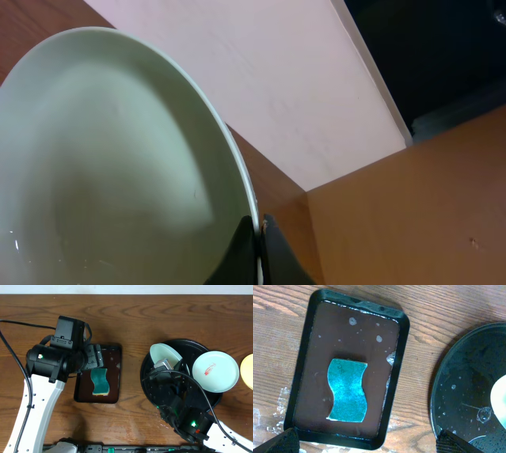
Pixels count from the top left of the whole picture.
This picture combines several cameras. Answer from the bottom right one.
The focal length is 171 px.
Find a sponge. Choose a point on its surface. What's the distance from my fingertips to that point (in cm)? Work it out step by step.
Where the fingertips would meet: pixel (366, 438), depth ≈ 9.5 cm
Sponge: pixel (349, 391), depth ≈ 34.3 cm
Forward = object depth − fingertip depth = 34.3 − 9.5 = 24.8 cm
Right of the fingertips ≈ -3.8 cm
Down from the fingertips ≈ -0.7 cm
Total distance = √(forward² + right² + down²) = √(24.8² + (-3.8)² + (-0.7)²) = 25.1 cm
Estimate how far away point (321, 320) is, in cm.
33.0
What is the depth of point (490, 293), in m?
0.398
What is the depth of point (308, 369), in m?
0.330
